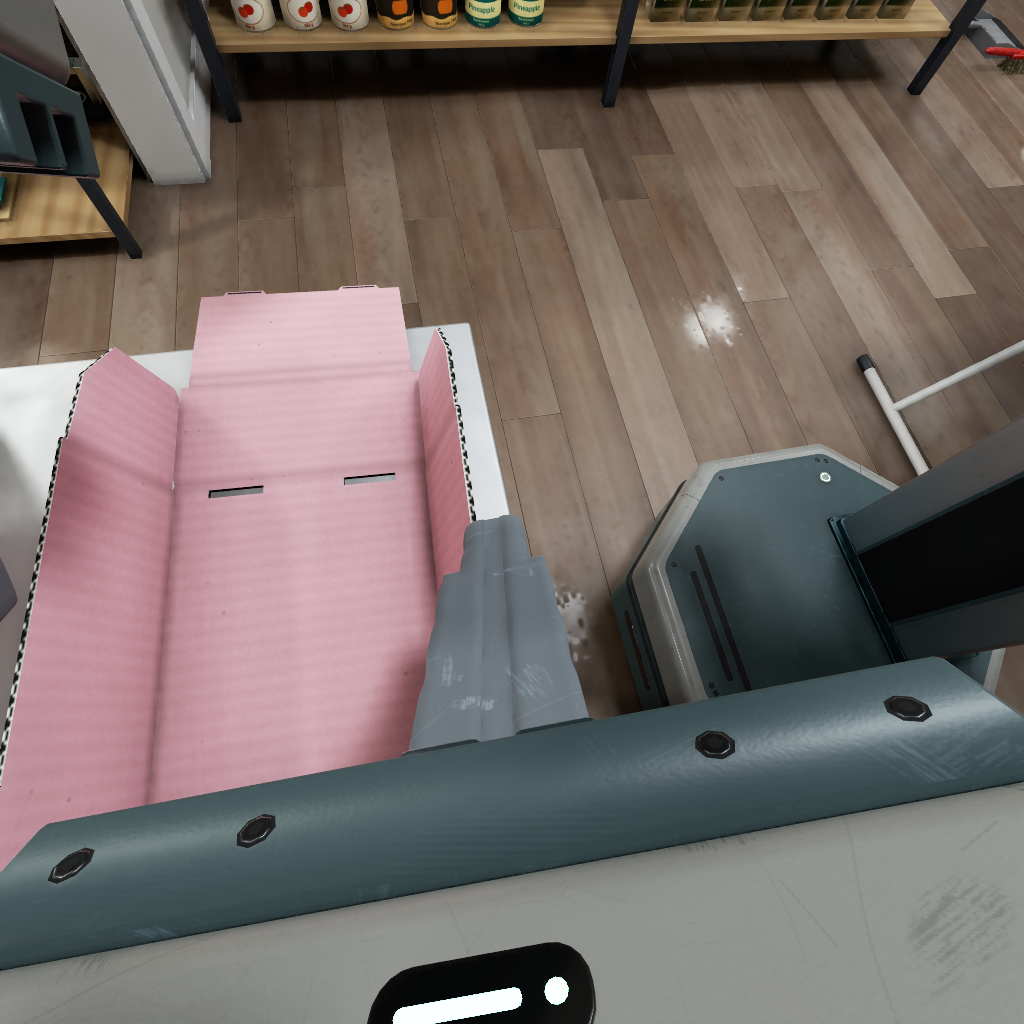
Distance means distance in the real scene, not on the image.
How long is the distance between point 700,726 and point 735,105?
2294 millimetres

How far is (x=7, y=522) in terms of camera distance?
0.911 feet

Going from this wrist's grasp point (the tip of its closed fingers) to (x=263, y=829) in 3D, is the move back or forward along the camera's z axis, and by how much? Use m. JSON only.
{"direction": "back", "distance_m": 0.140}

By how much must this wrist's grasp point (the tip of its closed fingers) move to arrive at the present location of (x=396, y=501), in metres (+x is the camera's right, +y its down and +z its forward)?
(-0.058, -0.019, 0.089)

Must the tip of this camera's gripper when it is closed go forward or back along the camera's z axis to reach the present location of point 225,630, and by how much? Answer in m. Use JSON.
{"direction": "forward", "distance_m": 0.055}

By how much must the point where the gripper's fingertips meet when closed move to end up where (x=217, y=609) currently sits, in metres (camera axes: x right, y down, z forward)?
(-0.139, 0.035, 0.059)

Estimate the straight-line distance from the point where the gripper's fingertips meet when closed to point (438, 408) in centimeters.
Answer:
10.4

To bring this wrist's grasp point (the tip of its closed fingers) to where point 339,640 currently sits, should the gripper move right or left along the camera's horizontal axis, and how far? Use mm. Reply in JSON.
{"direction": "left", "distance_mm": 79}

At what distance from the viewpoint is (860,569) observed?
86.5 centimetres

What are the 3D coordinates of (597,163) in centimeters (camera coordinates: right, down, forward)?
(25.3, -103.2, 161.0)

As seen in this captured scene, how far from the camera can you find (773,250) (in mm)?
1528

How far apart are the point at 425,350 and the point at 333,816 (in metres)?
0.308

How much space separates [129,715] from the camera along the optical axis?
233mm

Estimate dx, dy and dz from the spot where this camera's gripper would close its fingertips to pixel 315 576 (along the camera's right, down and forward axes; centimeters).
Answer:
(-9.5, 2.0, 6.9)

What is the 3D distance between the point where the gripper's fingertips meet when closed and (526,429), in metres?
1.046

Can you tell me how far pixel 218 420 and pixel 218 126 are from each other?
1742 millimetres

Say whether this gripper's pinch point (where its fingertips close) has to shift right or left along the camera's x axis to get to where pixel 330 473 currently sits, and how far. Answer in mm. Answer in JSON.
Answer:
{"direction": "left", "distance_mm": 95}

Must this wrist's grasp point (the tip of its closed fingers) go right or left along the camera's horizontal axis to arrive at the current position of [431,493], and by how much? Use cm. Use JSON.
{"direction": "left", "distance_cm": 3.8}

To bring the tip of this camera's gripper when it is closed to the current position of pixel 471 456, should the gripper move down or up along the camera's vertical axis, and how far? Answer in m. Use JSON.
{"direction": "up", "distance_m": 0.045}

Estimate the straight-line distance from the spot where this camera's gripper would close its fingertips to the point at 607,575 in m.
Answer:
0.937
